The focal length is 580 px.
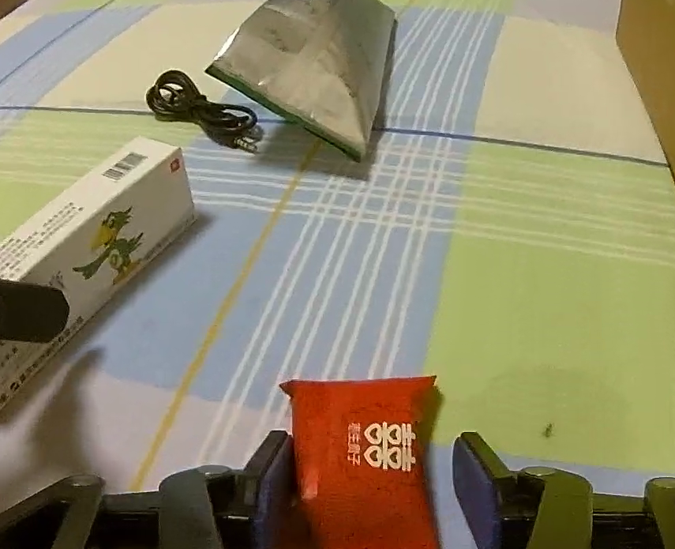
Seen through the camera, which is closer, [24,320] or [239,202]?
[24,320]

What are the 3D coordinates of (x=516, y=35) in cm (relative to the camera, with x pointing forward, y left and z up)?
(37.6, -12.2, 16.7)

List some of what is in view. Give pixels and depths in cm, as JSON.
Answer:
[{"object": "red packet", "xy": [367, 469], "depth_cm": 13.3}]

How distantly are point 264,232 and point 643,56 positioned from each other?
0.814ft

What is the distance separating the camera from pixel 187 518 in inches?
3.15

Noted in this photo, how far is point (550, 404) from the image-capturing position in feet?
0.587

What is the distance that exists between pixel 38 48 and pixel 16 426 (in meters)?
0.386

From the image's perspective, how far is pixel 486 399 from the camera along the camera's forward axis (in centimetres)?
18.3

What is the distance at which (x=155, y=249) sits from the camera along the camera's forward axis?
240mm

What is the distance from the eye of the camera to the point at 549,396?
0.181 meters

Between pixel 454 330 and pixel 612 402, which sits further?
pixel 454 330

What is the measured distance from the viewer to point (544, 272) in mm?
221

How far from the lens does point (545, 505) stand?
81 millimetres

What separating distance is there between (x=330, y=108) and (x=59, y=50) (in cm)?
30.0

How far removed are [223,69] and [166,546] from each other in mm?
230

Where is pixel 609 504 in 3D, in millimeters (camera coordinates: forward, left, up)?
(84, -44, -37)

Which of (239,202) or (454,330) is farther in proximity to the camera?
(239,202)

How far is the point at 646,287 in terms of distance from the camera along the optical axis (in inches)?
8.31
